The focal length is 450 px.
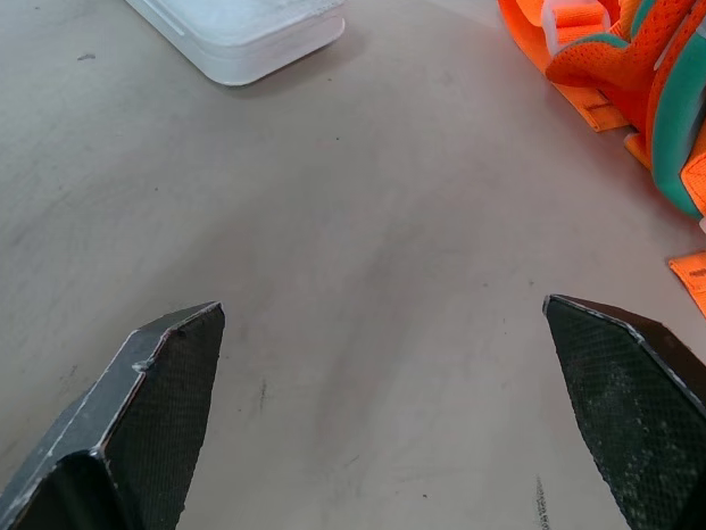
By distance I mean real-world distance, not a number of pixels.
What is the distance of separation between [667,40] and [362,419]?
0.19m

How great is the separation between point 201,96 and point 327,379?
0.16 meters

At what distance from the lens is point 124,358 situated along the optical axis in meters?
0.07

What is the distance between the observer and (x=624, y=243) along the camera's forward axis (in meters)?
0.22

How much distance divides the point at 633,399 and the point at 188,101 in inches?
8.75

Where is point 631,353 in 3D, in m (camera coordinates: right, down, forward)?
(0.045, 0.014, 0.073)

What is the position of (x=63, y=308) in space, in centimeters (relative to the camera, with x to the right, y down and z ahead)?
(-10.5, 1.6, 15.9)

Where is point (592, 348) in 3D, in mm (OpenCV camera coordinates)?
(45, 16, 84)

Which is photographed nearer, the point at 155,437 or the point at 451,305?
the point at 155,437

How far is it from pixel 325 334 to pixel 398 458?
1.95 inches

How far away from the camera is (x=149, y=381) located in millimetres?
66

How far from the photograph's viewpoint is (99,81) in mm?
223

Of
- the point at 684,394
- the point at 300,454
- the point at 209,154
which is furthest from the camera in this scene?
the point at 209,154

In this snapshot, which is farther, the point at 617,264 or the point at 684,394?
the point at 617,264

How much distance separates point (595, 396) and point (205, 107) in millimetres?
209

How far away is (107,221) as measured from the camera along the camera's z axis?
0.18 m

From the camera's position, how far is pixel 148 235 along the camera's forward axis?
179mm

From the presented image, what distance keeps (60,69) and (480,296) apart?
0.770ft

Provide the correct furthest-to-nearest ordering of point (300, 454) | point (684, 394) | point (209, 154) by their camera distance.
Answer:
point (209, 154) → point (300, 454) → point (684, 394)

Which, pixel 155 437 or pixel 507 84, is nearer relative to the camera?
pixel 155 437

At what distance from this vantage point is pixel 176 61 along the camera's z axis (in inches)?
9.30

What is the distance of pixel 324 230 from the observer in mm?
192

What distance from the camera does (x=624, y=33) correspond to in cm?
20.3
